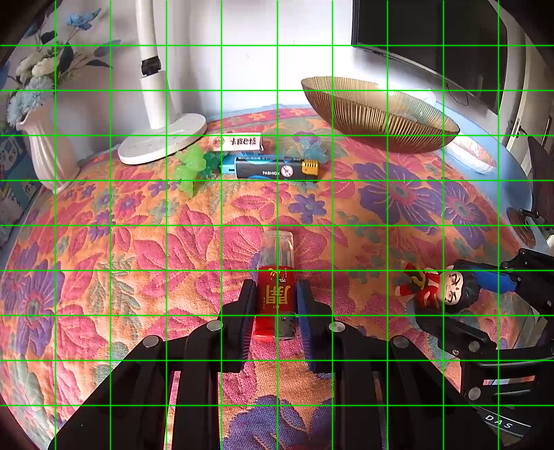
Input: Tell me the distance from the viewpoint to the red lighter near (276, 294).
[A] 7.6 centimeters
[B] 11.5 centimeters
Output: B
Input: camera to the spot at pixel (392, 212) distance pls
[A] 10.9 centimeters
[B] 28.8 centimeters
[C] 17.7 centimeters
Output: C
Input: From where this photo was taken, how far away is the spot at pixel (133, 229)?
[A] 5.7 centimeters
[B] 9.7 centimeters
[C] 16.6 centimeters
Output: C
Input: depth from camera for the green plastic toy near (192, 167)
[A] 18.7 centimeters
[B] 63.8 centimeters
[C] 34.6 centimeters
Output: A
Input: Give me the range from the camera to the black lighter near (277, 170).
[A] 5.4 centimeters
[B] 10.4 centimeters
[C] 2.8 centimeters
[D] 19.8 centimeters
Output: D
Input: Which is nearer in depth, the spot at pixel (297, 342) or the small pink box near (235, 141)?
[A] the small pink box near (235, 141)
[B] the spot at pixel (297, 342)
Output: B
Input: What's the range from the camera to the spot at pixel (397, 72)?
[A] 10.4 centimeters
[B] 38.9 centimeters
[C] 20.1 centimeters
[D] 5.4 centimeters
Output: B
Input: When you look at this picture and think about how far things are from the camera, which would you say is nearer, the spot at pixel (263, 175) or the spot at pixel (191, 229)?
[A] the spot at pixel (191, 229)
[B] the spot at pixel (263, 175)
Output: A
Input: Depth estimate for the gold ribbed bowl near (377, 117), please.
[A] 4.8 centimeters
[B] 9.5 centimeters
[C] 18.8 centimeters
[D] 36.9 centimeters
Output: C
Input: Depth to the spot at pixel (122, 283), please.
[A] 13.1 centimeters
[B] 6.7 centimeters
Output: A
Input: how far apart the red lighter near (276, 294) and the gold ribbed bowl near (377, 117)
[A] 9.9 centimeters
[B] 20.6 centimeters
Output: B
